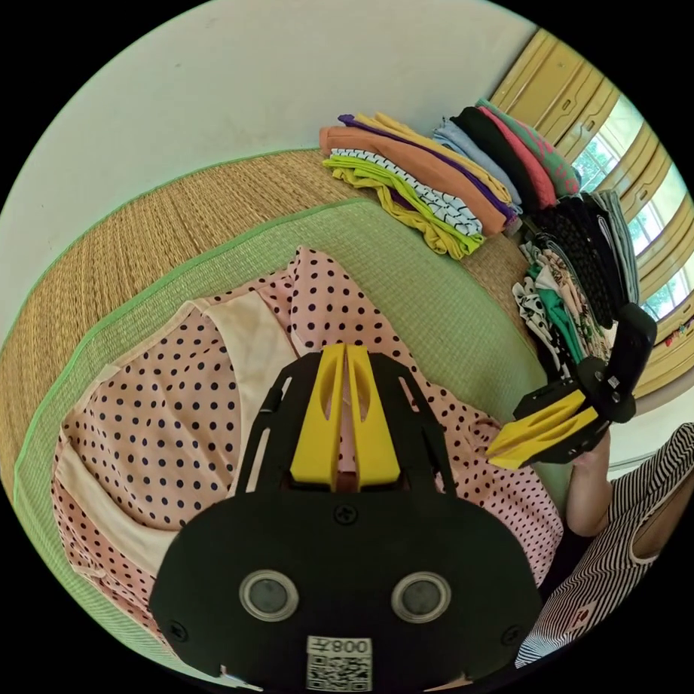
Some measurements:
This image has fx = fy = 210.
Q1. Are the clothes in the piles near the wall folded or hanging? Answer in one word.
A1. Folded

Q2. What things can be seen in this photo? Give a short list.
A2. Dotted garment, folded clothes, mats, grippers, person, wooden cabinets

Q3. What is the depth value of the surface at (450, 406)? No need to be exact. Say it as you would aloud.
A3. two hundred nine millimetres

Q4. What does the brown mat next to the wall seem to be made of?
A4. Woven straw or reed

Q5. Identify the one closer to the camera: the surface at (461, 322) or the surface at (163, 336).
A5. the surface at (163, 336)

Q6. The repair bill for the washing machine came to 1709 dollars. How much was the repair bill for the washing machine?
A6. 1709 dollars

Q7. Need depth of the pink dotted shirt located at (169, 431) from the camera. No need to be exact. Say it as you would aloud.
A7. one hundred thirty-five millimetres

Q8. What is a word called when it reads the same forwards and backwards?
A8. A word that reads the same both ways is called a palindrome.

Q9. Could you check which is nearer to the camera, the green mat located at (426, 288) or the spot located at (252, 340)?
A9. the spot located at (252, 340)

